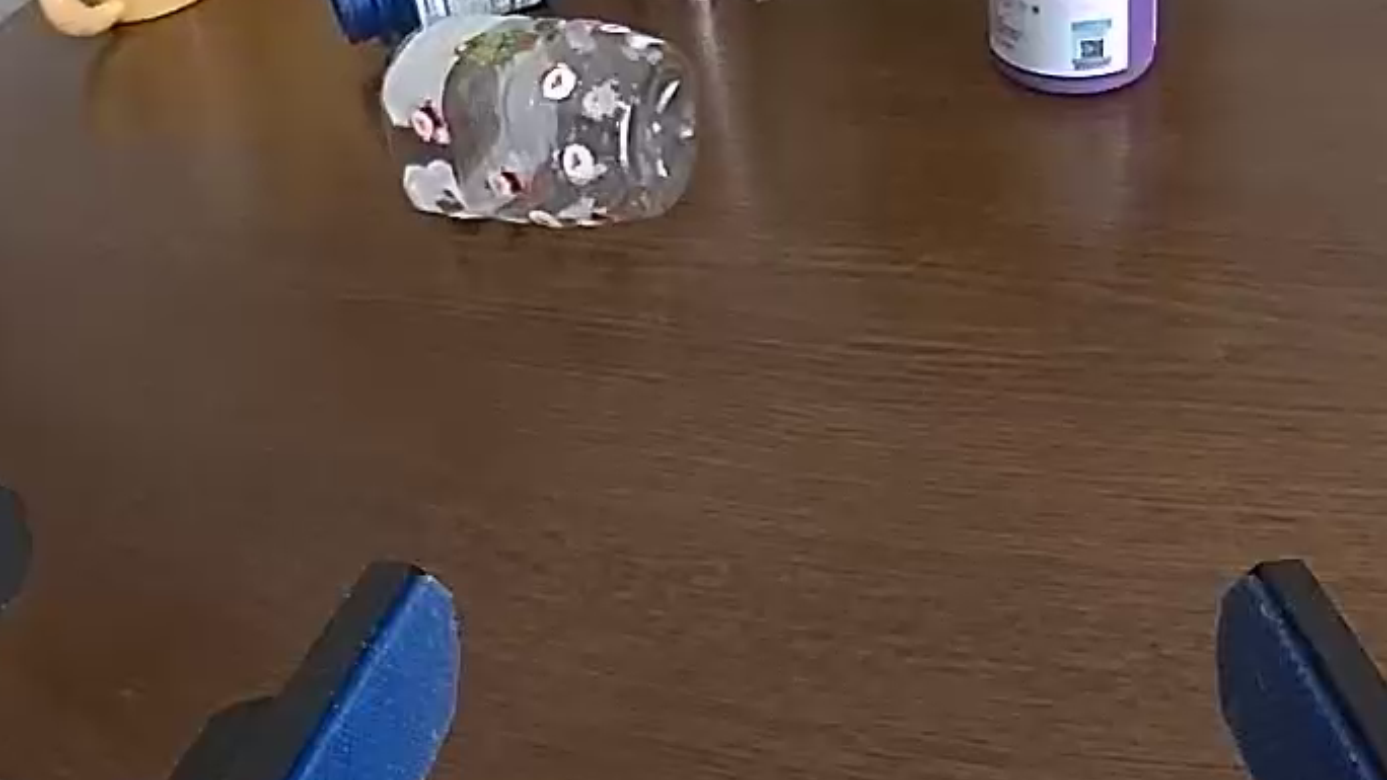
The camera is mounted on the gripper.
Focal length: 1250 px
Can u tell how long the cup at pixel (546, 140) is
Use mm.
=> 101 mm
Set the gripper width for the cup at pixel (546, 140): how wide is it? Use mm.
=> 68 mm
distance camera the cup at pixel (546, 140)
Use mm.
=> 375 mm
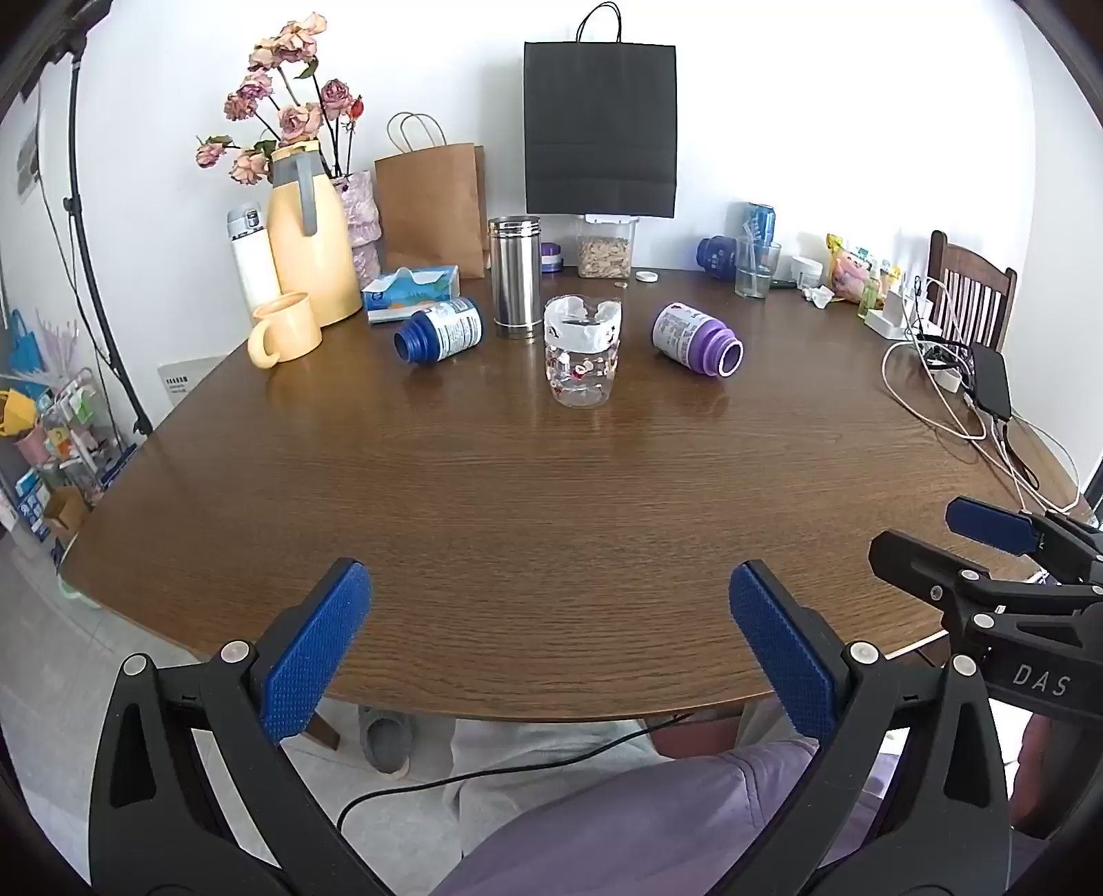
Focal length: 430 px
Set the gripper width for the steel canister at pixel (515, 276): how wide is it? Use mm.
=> 58 mm
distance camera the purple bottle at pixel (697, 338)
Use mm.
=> 401 mm
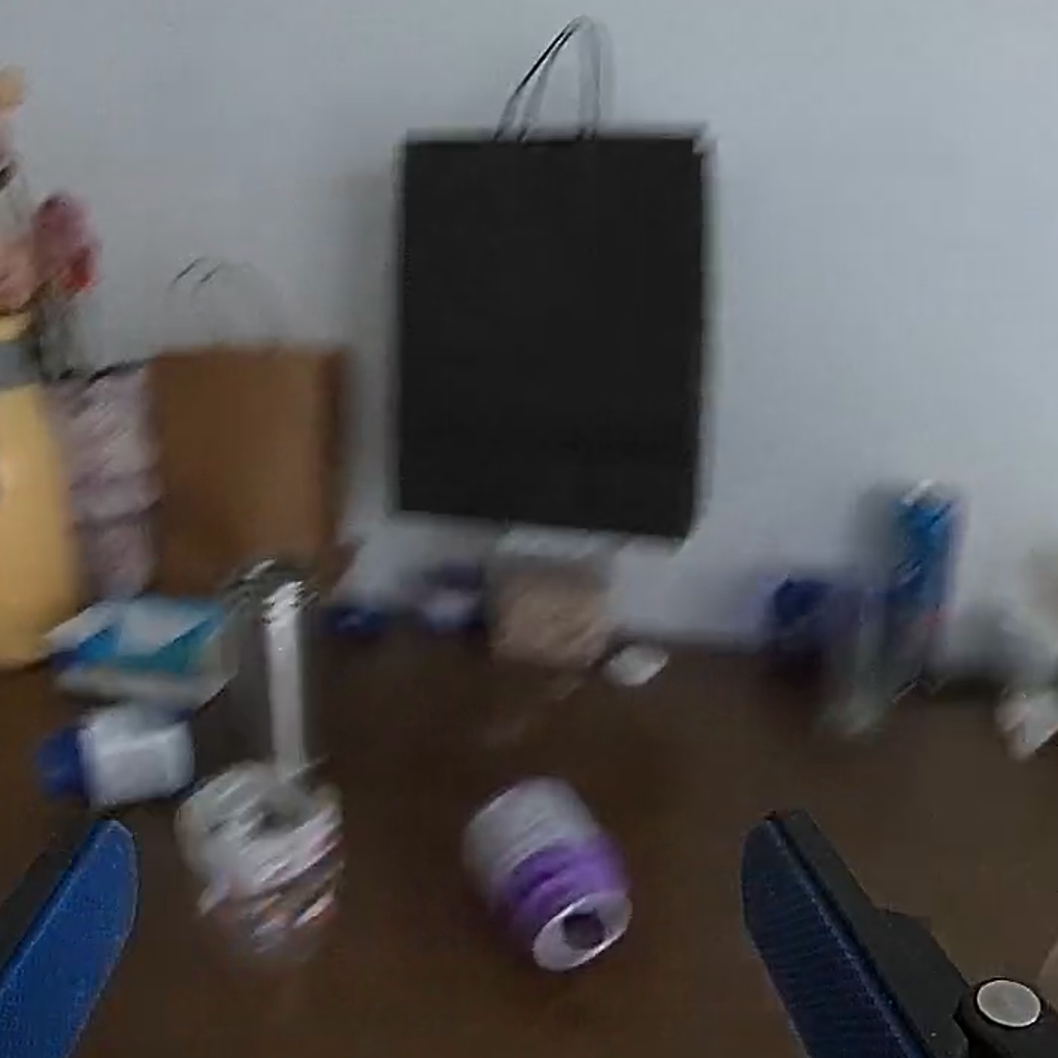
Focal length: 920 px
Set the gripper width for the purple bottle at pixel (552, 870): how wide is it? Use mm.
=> 73 mm
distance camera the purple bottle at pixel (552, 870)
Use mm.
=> 437 mm
